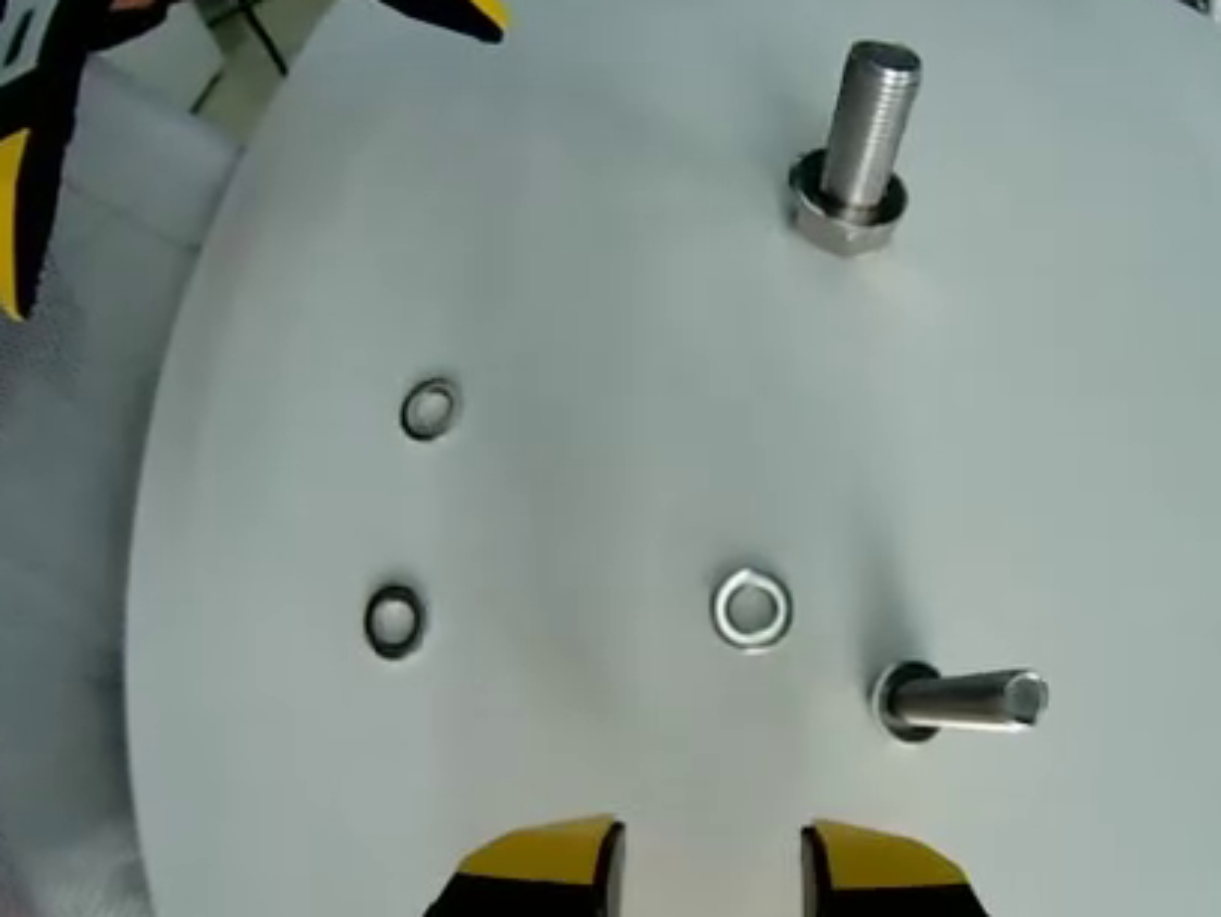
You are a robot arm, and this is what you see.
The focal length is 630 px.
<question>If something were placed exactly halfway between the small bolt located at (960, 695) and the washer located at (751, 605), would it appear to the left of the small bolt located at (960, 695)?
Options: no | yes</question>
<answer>yes</answer>
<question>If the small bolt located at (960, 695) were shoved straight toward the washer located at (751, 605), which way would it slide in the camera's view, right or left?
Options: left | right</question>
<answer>left</answer>
